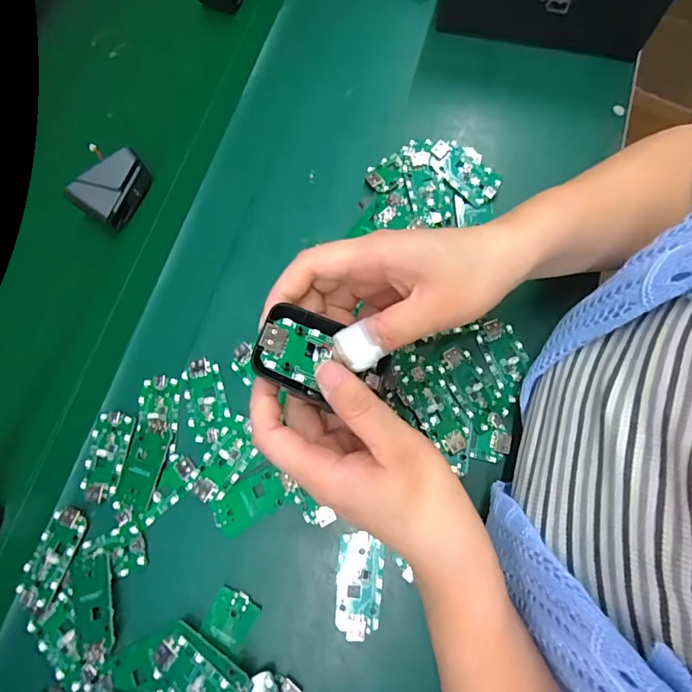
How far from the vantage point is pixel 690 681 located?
0.497ft

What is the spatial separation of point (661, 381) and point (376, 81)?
14.42 inches

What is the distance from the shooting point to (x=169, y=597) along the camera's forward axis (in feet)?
0.989

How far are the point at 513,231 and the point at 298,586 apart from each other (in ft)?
0.873

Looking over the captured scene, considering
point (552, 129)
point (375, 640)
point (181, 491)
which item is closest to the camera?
point (375, 640)

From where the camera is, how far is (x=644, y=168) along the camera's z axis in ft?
0.899

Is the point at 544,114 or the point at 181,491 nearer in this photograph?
the point at 181,491

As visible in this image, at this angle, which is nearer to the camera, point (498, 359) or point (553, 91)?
point (498, 359)

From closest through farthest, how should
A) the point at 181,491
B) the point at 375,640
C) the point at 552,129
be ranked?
the point at 375,640
the point at 181,491
the point at 552,129

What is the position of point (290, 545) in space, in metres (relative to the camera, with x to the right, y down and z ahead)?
(-0.039, 0.142, 0.310)

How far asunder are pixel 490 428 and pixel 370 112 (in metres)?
0.307

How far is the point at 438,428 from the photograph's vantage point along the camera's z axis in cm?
31.2

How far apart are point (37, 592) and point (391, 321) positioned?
30.9cm

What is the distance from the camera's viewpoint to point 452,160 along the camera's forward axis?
36.9 centimetres

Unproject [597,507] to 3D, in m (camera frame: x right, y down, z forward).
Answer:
(0.119, 0.077, 0.207)

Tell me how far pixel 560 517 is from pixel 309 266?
0.603 ft

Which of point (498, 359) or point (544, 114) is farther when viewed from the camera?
point (544, 114)

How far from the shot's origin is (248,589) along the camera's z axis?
0.994 feet

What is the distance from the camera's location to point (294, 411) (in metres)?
0.240

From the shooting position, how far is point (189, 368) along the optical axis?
343mm

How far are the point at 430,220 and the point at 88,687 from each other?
1.347 feet

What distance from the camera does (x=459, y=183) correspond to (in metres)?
0.367

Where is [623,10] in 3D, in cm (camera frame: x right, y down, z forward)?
(27.0, -32.6, 42.4)
